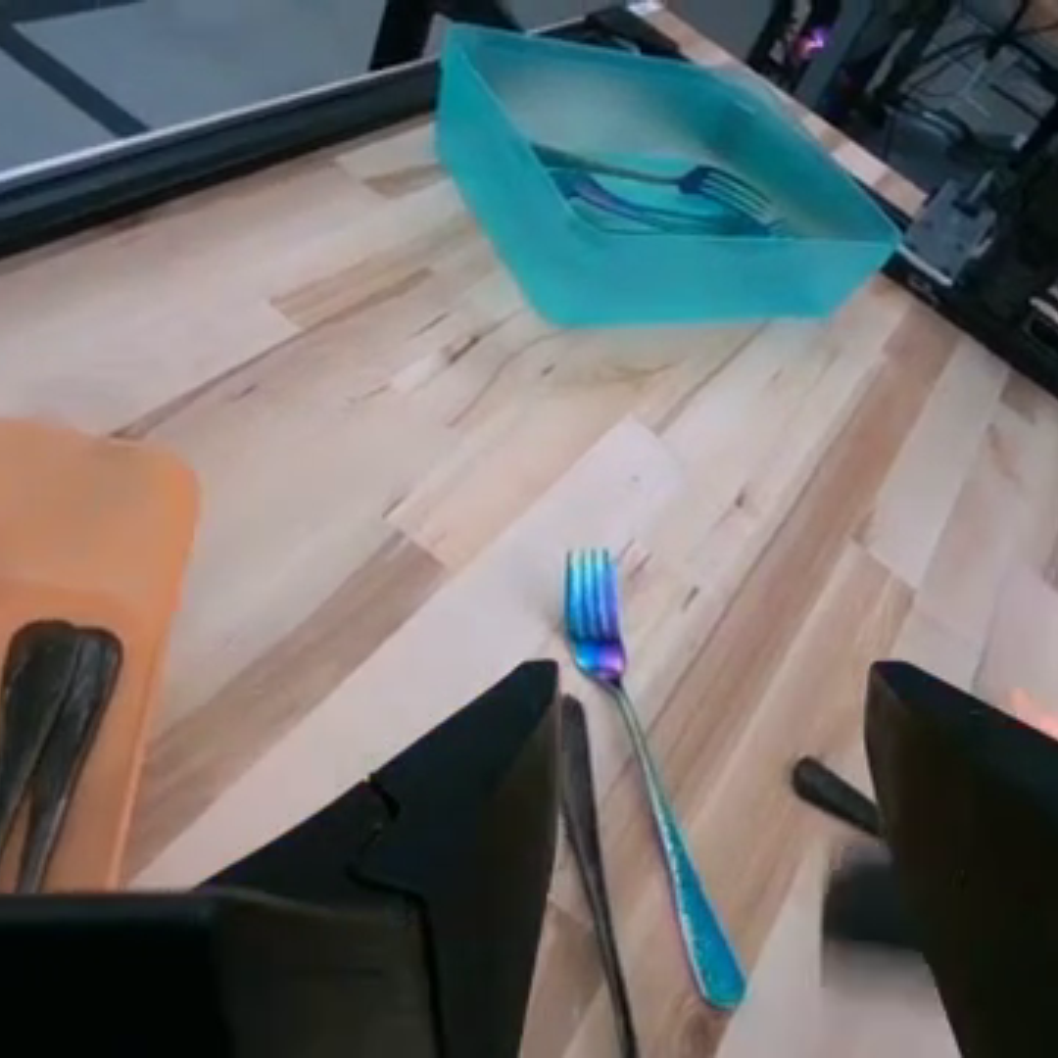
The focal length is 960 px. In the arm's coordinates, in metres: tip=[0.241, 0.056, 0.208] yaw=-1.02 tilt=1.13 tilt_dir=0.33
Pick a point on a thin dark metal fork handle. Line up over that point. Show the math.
Thin dark metal fork handle: at (586, 862)
Going straight down, the gripper lands: below the picture
Offset right in the picture ≈ 0.071 m
Offset up in the picture ≈ 0.079 m
Picture right, in the arm's axes = (cos(yaw), sin(yaw)) = (cos(-1.02), sin(-1.02)) = (0.523, -0.852)
Picture up, in the arm's axes = (-sin(yaw), cos(yaw)) = (0.852, 0.523)
Move = offset right × picture right + offset up × picture up = 0.071 × (0.523, -0.852) + 0.079 × (0.852, 0.523) = (0.104, -0.019) m
New position = tip + move = (0.241, 0.056) + (0.104, -0.019) = (0.345, 0.037) m
Length of the move = √(0.104² + (-0.019)²) = 0.106 m
Lined up before moving (within 0.02 m)? 0.106 ≥ 0.02, so no
